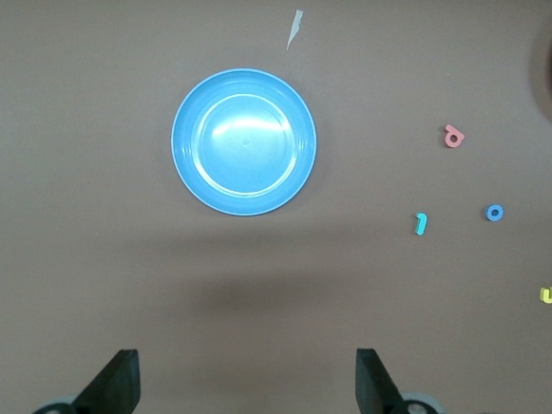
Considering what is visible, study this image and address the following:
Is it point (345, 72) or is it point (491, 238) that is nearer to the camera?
point (345, 72)

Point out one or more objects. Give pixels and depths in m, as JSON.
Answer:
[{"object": "blue plate", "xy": [243, 141], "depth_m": 0.522}]

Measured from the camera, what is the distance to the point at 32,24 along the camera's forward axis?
496mm

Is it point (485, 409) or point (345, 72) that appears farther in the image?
point (485, 409)

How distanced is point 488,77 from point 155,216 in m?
0.522

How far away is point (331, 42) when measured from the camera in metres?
0.519

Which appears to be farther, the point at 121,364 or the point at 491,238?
the point at 491,238

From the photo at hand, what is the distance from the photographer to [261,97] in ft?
1.692

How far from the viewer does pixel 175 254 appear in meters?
0.540

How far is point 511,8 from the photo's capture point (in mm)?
526

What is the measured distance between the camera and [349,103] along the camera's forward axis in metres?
0.529

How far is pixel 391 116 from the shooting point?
534 mm

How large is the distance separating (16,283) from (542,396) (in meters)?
0.849

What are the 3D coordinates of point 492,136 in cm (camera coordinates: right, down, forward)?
(31.9, -10.4, 54.5)

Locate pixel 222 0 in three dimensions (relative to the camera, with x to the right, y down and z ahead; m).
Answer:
(-0.073, -0.281, 0.506)

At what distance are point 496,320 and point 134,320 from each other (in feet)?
1.855

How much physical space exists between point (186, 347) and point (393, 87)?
493 mm

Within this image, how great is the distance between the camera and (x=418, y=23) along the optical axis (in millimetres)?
522
